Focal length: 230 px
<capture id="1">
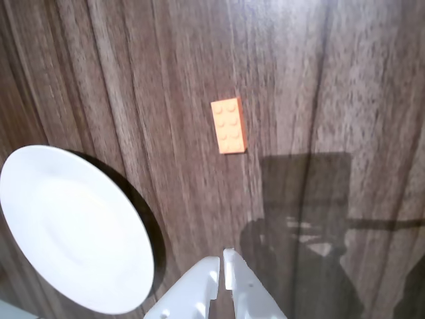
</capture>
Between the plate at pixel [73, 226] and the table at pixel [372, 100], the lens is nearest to the table.
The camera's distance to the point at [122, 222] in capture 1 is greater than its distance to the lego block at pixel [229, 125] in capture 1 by 6.6 centimeters.
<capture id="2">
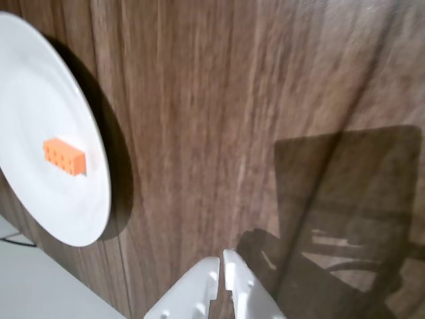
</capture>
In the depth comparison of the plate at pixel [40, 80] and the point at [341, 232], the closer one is the point at [341, 232].
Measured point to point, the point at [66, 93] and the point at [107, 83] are 3.1 centimeters apart.
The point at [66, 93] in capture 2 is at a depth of 16.1 centimeters.
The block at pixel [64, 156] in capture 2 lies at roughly 17.8 centimeters from the camera.
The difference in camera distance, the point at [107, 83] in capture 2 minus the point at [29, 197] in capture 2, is -9.5 centimeters.
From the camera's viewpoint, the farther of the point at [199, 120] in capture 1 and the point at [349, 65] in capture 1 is the point at [199, 120] in capture 1.
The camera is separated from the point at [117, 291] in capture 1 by 24.4 centimeters.
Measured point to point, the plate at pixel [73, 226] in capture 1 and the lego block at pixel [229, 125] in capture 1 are 21.0 centimeters apart.
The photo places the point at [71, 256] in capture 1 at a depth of 27.2 centimeters.
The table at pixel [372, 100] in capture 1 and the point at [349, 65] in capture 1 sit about 2.3 centimeters from each other.
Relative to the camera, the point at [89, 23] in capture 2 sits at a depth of 14.7 centimeters.
